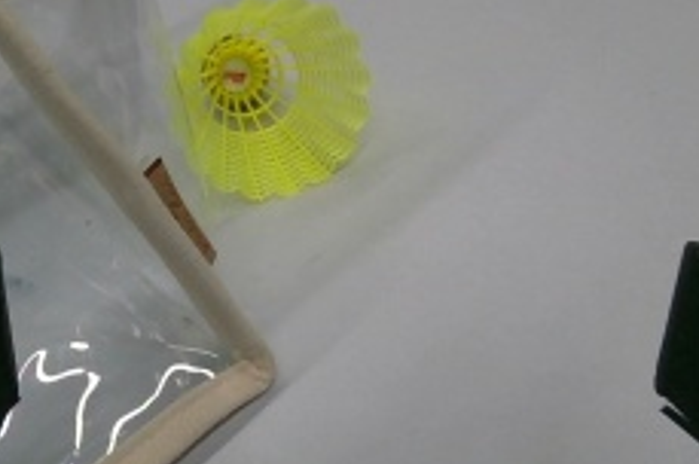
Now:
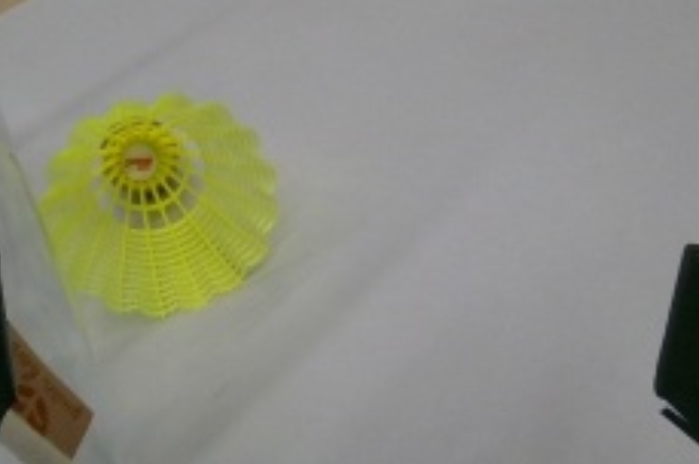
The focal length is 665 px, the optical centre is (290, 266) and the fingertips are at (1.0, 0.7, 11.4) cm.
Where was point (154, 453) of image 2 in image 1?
[257, 302]
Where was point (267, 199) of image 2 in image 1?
[358, 101]
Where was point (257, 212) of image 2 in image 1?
[349, 114]
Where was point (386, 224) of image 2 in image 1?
[460, 134]
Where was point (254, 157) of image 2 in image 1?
[352, 62]
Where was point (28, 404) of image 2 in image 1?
[178, 210]
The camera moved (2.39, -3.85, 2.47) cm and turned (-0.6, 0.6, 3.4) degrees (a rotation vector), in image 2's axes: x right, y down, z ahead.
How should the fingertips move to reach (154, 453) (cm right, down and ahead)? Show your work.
Same point in image 1: (257, 302)
Lens distortion: small
Without the rotation = (257, 302) rotated by (0.6, -0.6, -3.4) degrees = (252, 297)
Disparity in y = 297 - 453 = -156 px
Pixels from centre = 297 - 266 = 31 px
Depth = (focal length · move down - pixels from centre · move ahead) / disparity = (665 · (-3.85) - 31 · 2.47) / (-156) = (-2560.25 - 76.57) / (-156) = -2636.82 / (-156) = 16.9 cm
Right of the camera = (x - centre x) · depth / focal length = (154 - 290) · 16.9 / 665 = -3.5 cm
Down from the camera = (y - centre y) · depth / focal length = (453 - 266) · 16.9 / 665 = 4.8 cm
From the fingertips = (right, down, depth) - fingertips = (-3.5, 4.8, 16.9) - (1.0, 0.7, 11.4) = (-4.5, 4.1, 5.5) cm
Would closing now pinch that exact spot? no
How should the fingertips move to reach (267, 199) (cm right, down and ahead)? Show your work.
Same point in image 1: (358, 101)
Lens distortion: small
Without the rotation = (358, 101) rotated by (0.6, -0.6, -3.4) degrees = (341, 90)
Disparity in y = 90 - 199 = -109 px
Pixels from centre = 90 - 266 = -176 px
Depth = (focal length · move down - pixels from centre · move ahead) / disparity = (665 · (-3.85) - (-176) · 2.47) / (-109) = (-2560.25 - (-434.72)) / (-109) = -2125.53 / (-109) = 19.5 cm
Right of the camera = (x - centre x) · depth / focal length = (267 - 290) · 19.5 / 665 = -0.7 cm
Down from the camera = (y - centre y) · depth / focal length = (199 - 266) · 19.5 / 665 = -2.0 cm
From the fingertips = (right, down, depth) - fingertips = (-0.7, -2.0, 19.5) - (1.0, 0.7, 11.4) = (-1.7, -2.7, 8.1) cm
Would closing now pinch that exact spot? no
